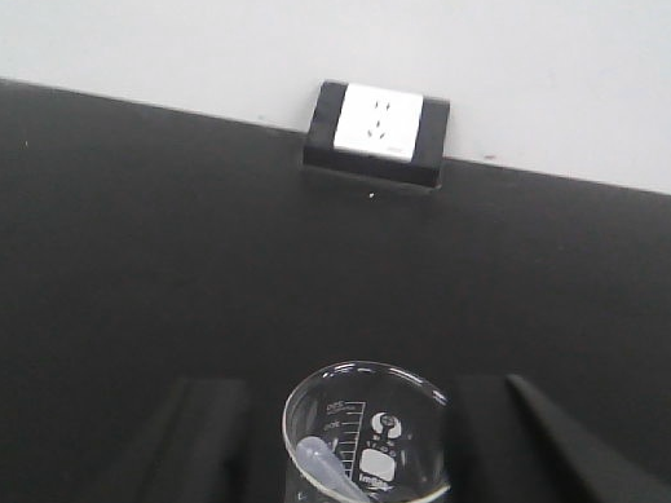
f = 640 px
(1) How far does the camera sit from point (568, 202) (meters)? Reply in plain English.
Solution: That's 0.667 metres.
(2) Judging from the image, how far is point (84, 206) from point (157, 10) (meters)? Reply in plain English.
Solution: Estimated: 0.267 metres.
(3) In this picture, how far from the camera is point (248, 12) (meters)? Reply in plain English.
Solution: Around 0.689 metres.
